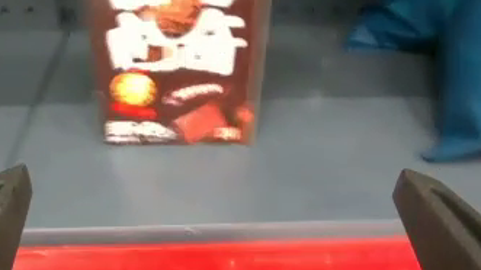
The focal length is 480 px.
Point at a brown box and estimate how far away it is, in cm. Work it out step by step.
Position in the image: (178, 37)
Edges: (92, 40), (265, 40)
Apparent size = 265 - 92 = 173 px
Actual size ≈ 9.0 cm
Distance = focal length × actual size / apparent size = 480 × 9.0 / 173 = 25.0 cm
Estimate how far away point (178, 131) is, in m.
0.277
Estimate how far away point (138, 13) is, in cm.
23.9
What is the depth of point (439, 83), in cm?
33.2
